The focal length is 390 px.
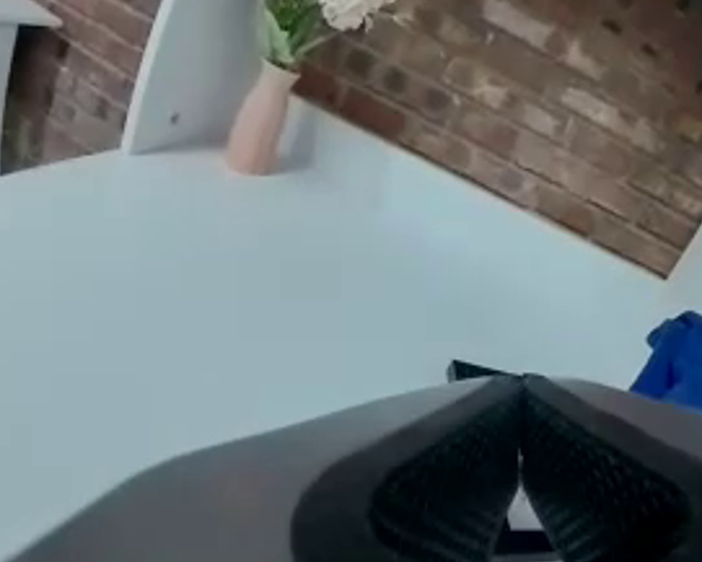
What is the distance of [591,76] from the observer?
457 millimetres

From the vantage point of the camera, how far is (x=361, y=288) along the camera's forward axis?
380 millimetres

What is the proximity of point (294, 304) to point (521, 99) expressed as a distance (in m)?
0.450

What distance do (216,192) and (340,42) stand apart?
33.4cm

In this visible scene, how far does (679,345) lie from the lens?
18.2 cm

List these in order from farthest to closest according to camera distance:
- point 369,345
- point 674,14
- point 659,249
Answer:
point 659,249
point 674,14
point 369,345

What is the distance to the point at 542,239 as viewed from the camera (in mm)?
519

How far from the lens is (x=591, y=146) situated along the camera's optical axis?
505 mm

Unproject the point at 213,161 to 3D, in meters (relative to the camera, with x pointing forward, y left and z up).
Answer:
(0.473, 0.166, 0.131)

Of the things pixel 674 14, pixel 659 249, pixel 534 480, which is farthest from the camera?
pixel 659 249

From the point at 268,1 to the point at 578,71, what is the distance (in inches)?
17.56

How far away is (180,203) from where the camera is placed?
38.1cm

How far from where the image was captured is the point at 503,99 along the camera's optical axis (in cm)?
52.2

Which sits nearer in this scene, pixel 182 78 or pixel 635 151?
pixel 182 78

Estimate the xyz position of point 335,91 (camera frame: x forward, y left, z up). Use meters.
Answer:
(0.606, 0.040, 0.296)

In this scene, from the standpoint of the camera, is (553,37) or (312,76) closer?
(553,37)

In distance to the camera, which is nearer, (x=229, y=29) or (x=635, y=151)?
(x=229, y=29)

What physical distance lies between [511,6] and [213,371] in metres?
0.580

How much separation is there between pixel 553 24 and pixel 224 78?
466mm

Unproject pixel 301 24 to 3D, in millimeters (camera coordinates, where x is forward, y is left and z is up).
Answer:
(347, 64, 240)

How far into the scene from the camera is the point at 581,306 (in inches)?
20.07

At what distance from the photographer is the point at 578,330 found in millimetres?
441

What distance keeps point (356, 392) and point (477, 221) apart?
0.351 metres
